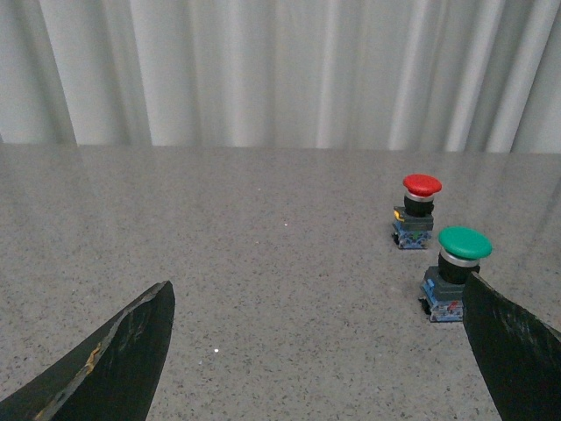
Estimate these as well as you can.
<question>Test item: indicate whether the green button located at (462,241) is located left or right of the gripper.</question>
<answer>Should be right.</answer>
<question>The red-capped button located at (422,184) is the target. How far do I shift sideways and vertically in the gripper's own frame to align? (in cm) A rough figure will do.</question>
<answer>It's 13 cm right and 8 cm down.</answer>
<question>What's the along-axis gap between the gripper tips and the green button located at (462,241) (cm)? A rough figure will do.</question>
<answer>About 14 cm, forward only.</answer>
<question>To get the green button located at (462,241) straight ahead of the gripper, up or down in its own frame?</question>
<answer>It's down in the gripper's frame.</answer>
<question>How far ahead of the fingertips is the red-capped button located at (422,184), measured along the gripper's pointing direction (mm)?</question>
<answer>About 241 mm, forward only.</answer>
